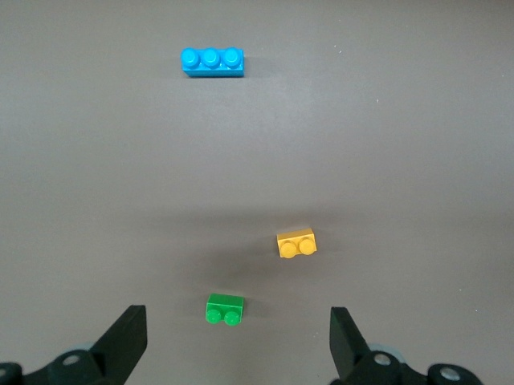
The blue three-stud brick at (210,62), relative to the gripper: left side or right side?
Left!
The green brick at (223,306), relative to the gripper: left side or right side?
Left!
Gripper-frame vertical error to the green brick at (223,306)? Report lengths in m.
The up/down offset of the green brick at (223,306) from the tool axis, in the tool frame, is 0.163 m down.
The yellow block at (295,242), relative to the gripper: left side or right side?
Right!
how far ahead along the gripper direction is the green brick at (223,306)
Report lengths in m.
0.362 m from the fingertips.
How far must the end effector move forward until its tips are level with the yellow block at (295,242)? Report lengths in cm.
Something like 34.6 cm.
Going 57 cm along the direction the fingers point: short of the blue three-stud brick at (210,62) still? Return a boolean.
False
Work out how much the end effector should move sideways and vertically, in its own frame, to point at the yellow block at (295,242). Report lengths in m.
The sideways and vertical offset from the gripper's axis to the yellow block at (295,242) is 0.068 m to the right and 0.045 m down.
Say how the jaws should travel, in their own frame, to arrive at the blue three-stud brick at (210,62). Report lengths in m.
It's 0.065 m to the left, 0.236 m up and 0.323 m forward.
